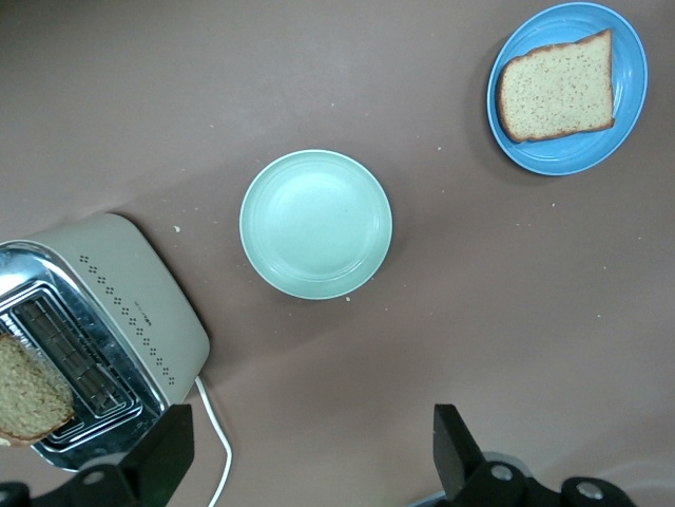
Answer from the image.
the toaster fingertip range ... 0.33m
